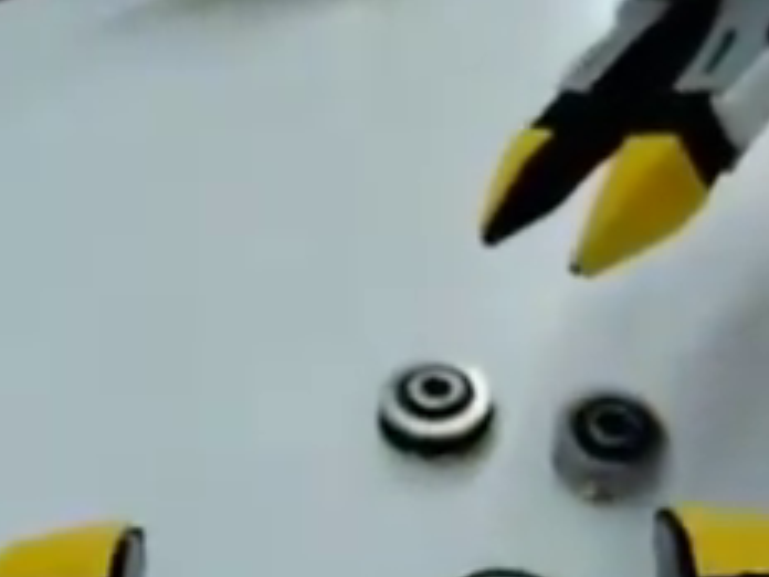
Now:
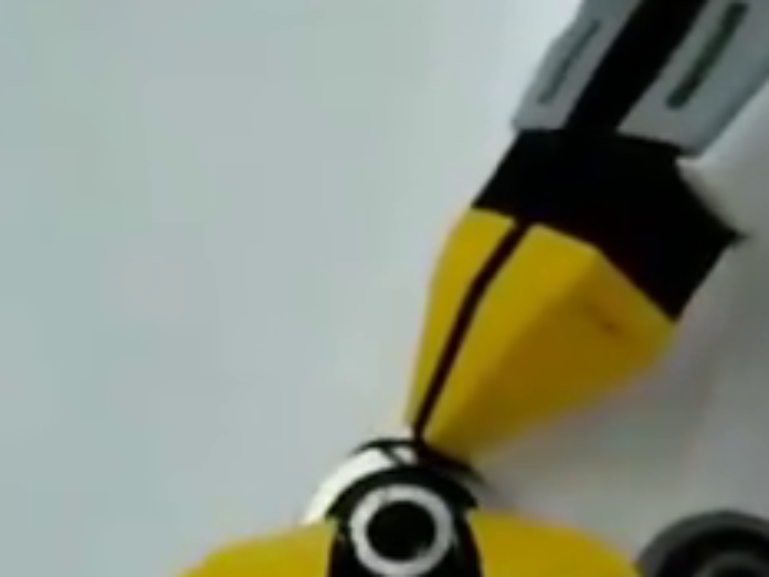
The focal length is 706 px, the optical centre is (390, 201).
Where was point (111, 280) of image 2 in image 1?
[271, 282]
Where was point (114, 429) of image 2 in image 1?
[280, 355]
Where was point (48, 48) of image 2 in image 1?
[195, 139]
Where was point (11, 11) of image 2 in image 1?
[156, 108]
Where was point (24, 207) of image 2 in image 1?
[202, 239]
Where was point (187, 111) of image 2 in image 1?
[309, 190]
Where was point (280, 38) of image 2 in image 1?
[368, 147]
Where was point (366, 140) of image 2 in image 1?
[427, 214]
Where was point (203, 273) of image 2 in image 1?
[330, 280]
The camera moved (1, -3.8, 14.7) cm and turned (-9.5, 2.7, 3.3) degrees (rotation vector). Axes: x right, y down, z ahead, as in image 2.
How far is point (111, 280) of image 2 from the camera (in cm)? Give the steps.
In image 1: (271, 282)
Lens distortion: too large to triangulate
Depth by eye: about 20.3 cm
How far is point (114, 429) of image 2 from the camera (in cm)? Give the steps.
In image 1: (280, 355)
Lens distortion: too large to triangulate
Depth by eye: about 16.2 cm
